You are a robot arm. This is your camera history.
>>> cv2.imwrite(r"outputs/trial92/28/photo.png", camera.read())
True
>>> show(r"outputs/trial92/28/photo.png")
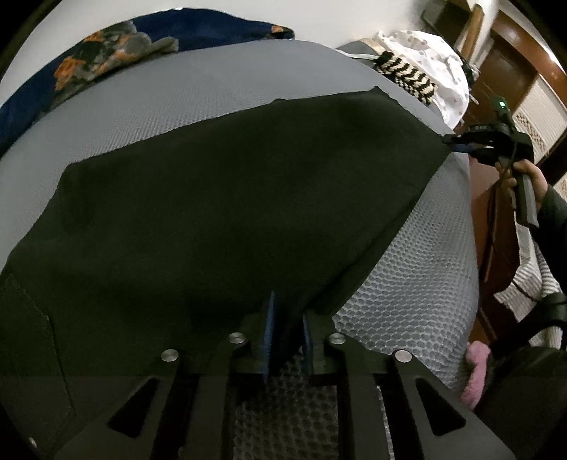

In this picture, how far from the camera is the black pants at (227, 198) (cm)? 14.7 cm
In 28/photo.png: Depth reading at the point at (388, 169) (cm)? 19.6 cm
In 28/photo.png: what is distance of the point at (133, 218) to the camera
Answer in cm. 12.6 cm
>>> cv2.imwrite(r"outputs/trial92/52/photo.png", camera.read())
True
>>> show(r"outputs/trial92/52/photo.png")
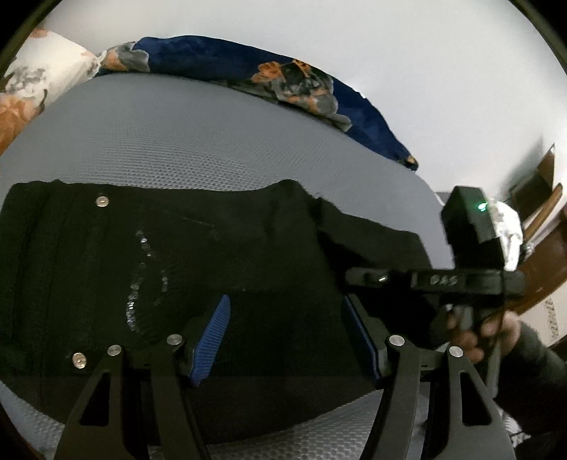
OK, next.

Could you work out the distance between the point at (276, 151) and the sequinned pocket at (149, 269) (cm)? 25.8 cm
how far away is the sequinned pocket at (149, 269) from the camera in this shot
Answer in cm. 13.3 cm
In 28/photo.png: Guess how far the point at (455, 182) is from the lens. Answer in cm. 24.7 cm
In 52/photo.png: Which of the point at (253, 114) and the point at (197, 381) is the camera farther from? The point at (253, 114)
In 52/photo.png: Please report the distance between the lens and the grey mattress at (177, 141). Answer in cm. 23.7 cm
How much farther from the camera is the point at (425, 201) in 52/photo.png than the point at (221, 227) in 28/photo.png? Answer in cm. 43.2 cm
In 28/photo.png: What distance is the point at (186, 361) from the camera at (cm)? 6.3 cm
